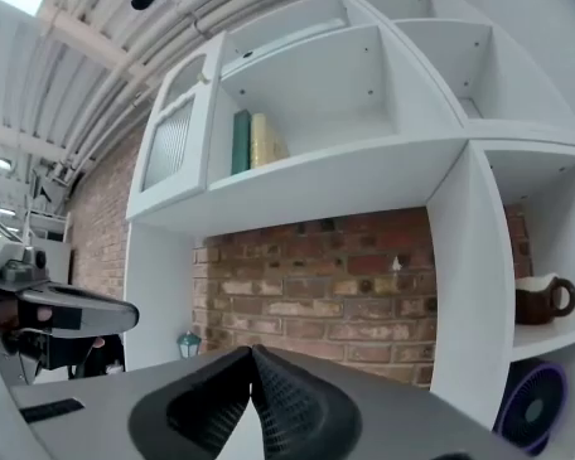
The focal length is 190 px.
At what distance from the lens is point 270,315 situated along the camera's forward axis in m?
0.559

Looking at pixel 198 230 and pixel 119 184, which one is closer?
pixel 198 230

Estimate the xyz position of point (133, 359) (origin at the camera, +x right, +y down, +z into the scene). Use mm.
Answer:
(-406, 349, 336)

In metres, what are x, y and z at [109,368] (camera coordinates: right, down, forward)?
(-0.765, 0.607, 0.477)

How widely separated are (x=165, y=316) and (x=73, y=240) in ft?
8.743

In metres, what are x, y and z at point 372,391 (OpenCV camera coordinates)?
(0.035, 0.059, 0.056)

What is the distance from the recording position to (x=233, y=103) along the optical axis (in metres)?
0.478

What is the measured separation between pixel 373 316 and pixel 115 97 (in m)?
2.431

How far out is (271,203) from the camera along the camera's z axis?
0.403 meters

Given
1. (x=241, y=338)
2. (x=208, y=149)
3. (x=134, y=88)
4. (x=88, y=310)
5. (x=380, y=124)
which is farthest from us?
(x=134, y=88)

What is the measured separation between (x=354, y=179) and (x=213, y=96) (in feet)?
1.234

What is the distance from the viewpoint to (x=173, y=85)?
0.546m

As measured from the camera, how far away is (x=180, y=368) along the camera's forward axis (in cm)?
6.2

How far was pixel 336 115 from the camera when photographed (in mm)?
554

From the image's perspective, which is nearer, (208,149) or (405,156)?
(405,156)

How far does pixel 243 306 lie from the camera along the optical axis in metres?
0.594

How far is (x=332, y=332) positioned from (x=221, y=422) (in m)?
0.496

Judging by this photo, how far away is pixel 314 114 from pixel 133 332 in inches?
32.48

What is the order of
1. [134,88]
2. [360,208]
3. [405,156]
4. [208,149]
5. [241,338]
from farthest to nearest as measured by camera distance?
[134,88] > [241,338] > [360,208] > [208,149] > [405,156]

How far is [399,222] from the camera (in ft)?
1.671

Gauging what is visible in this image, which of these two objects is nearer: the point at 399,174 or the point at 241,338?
the point at 399,174

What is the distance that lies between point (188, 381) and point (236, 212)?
0.409 m

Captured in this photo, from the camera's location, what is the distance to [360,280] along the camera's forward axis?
506 mm
